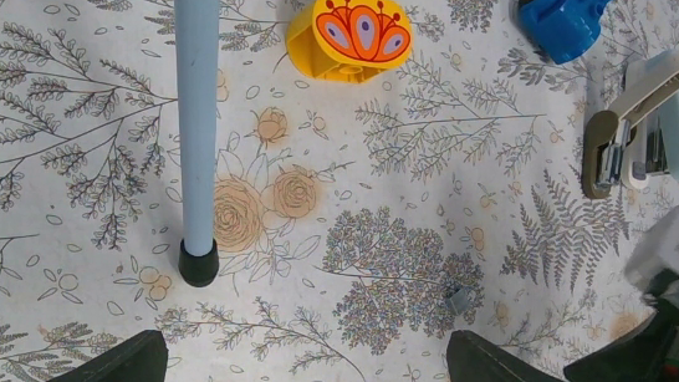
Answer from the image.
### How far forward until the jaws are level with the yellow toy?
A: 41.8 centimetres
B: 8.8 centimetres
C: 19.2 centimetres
C: 19.2 centimetres

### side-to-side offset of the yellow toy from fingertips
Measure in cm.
right by 1.8 centimetres

